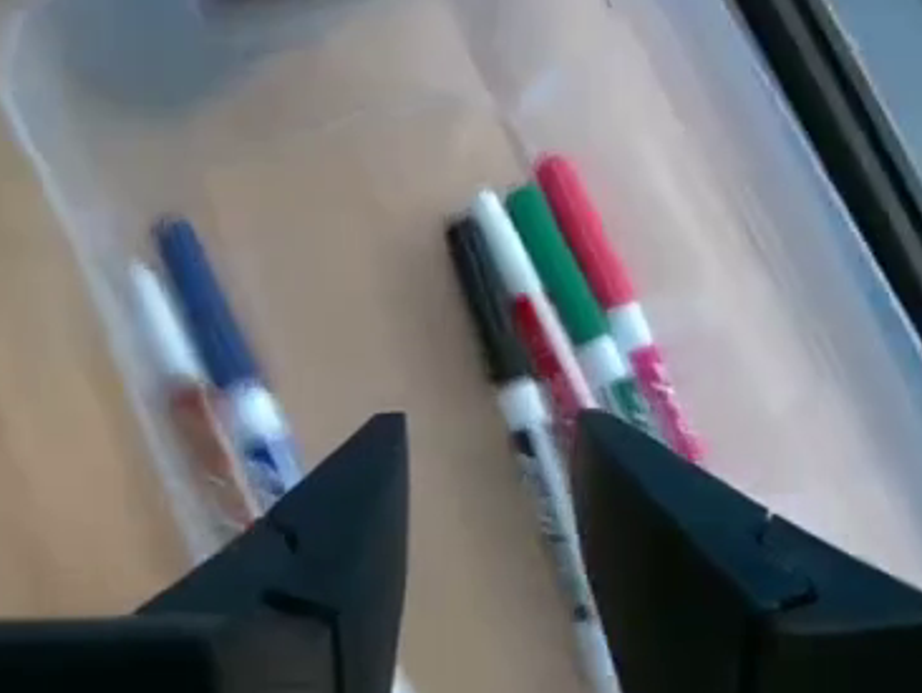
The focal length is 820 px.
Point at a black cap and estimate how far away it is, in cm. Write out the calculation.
Location: (469, 250)
Edge pixels: (459, 219), (512, 379)
Apparent span = sqrt((512 - 459)^2 + (379 - 219)^2) = 169 px
True span ≈ 4.4 cm
Distance from the camera = focal length * true span / apparent span = 820 * 4.4 / 169 = 21.3 cm
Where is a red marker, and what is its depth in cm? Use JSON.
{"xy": [560, 180], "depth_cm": 22.1}
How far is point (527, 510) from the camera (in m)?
0.205
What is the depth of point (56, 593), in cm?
17.9
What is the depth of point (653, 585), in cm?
7.7
